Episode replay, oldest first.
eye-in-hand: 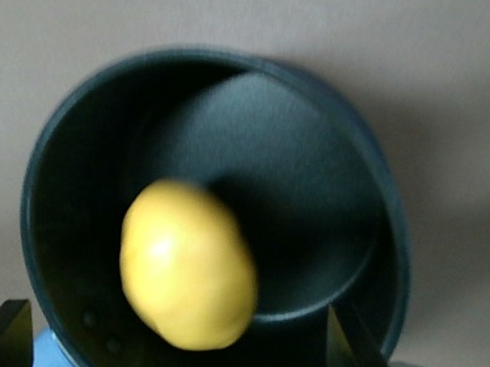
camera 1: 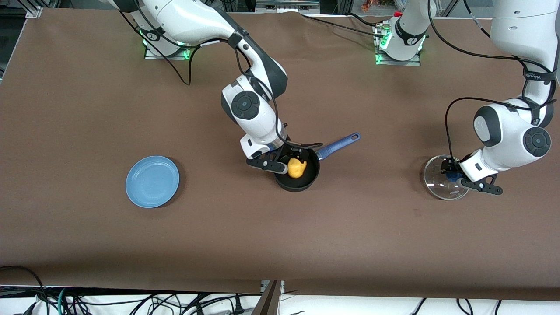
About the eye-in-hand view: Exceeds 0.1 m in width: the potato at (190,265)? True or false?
false
